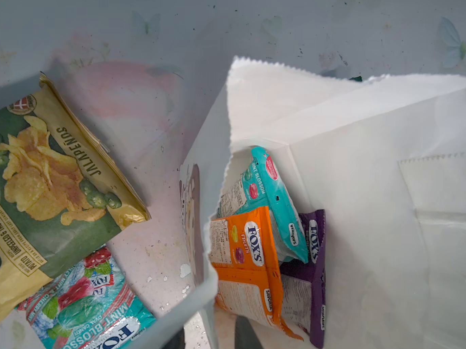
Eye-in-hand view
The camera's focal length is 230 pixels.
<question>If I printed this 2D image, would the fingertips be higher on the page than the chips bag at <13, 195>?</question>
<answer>No</answer>
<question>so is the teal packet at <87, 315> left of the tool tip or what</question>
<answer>Yes</answer>
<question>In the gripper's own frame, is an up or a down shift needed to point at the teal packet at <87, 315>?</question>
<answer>Down</answer>
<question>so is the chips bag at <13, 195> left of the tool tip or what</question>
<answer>Yes</answer>
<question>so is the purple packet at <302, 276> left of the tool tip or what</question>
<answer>No</answer>
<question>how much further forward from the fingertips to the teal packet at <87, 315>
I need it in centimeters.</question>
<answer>13.7 centimeters</answer>
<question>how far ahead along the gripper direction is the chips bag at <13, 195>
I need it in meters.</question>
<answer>0.154 meters</answer>
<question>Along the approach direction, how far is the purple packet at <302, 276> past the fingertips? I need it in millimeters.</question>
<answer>112 millimeters</answer>
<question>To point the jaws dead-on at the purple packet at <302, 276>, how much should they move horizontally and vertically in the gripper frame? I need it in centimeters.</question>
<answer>9.8 centimeters to the right / 8.6 centimeters down</answer>
